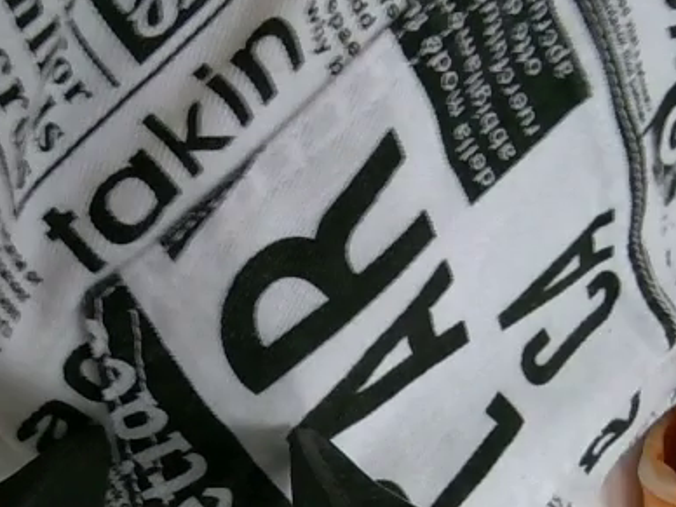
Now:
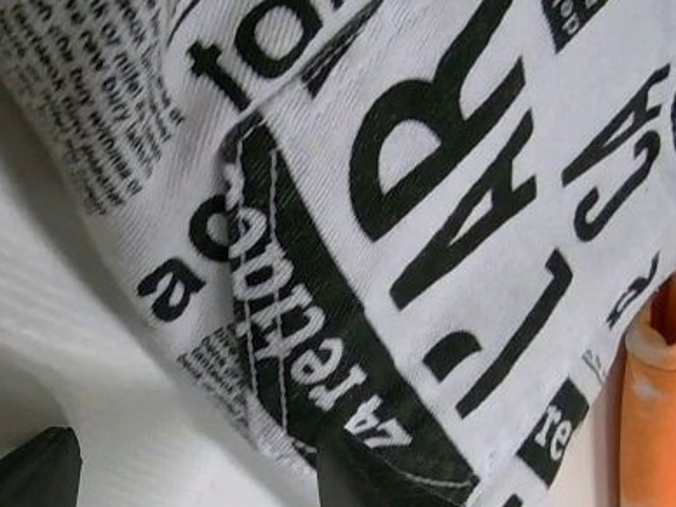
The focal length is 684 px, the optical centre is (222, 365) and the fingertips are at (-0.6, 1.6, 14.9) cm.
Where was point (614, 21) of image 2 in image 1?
[538, 171]
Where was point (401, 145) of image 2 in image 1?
[281, 301]
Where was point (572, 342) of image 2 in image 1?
[529, 490]
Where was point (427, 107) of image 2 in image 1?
[309, 264]
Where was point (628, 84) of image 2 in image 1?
[565, 229]
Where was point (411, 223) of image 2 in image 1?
[302, 374]
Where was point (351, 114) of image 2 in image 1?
[219, 274]
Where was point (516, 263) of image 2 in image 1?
[448, 410]
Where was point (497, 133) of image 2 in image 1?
[404, 284]
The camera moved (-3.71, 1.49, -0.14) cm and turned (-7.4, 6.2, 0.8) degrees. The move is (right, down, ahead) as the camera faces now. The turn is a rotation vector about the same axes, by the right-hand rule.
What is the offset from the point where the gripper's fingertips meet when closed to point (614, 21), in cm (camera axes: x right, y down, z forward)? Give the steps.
Same point in image 1: (538, 171)
Lens distortion: small
Without the rotation = (538, 171) rotated by (7.4, -6.2, -0.8) degrees = (461, 78)
Shift in x = 461 − 614 = -153 px
Pixels from centre = 461 − 222 = 239 px
Depth = (focal length × move right − pixels from centre × move ahead) ÷ shift = (684 × (-3.71) − 239 × (-0.14)) ÷ (-153) = (-2537.64 − (-33.46)) ÷ (-153) = -2504.18 ÷ (-153) = 16.4 cm
Right of the camera ≈ 9.5 cm
Down from the camera ≈ -8.4 cm
From the fingertips = (right, down, depth) − fingertips = (9.5, -8.4, 16.4) − (-0.6, 1.6, 14.9) = (10.1, -10.0, 1.5) cm
Between the fingers? no
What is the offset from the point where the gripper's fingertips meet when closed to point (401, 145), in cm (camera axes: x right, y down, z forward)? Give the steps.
Same point in image 1: (281, 301)
Lens distortion: small
Without the rotation = (281, 301) rotated by (7.4, -6.2, -0.8) degrees = (206, 210)
Shift in x = 206 − 401 = -195 px
Pixels from centre = 206 − 222 = -16 px
Depth = (focal length × move right − pixels from centre × move ahead) ÷ shift = (684 × (-3.71) − (-16) × (-0.14)) ÷ (-195) = (-2537.64 − 2.24) ÷ (-195) = -2539.88 ÷ (-195) = 13.0 cm
Right of the camera = (x − centre x) × depth ÷ focal length = (401 − 222) × 13.0 ÷ 684 = 3.4 cm
Down from the camera = (y − centre y) × depth ÷ focal length = (145 − 365) × 13.0 ÷ 684 = -4.2 cm
From the fingertips = (right, down, depth) − fingertips = (3.4, -4.2, 13.0) − (-0.6, 1.6, 14.9) = (4.0, -5.8, -1.9) cm
Between the fingers? no
